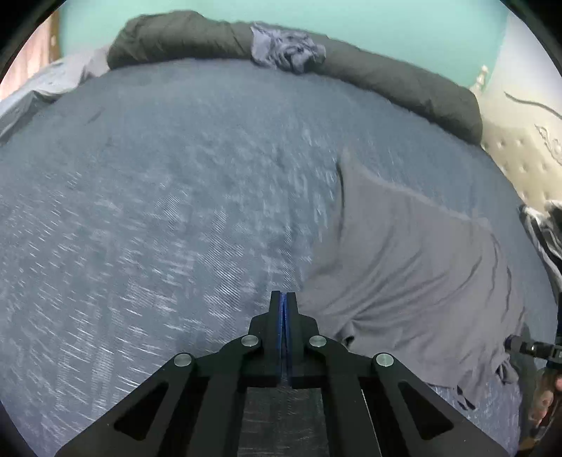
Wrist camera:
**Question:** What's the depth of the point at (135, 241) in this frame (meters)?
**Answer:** 0.121

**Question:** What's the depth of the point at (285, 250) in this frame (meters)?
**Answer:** 0.147

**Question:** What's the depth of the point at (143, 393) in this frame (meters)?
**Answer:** 0.042

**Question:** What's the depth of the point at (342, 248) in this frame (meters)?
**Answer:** 0.161

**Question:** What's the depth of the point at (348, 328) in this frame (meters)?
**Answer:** 0.124

